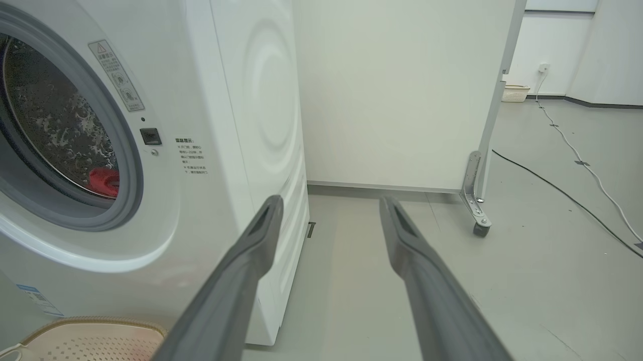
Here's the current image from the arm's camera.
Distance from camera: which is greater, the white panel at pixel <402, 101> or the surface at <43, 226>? I think the white panel at pixel <402, 101>.
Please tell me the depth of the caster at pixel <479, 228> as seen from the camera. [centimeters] That's 74.4 cm.
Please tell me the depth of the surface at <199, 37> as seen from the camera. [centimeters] Somewhere near 22.8 cm.
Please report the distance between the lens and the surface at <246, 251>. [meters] Around 0.073 m.
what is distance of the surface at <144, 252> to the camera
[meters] 0.389 m.
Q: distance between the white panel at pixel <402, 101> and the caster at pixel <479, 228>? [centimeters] The distance is about 45.9 cm.
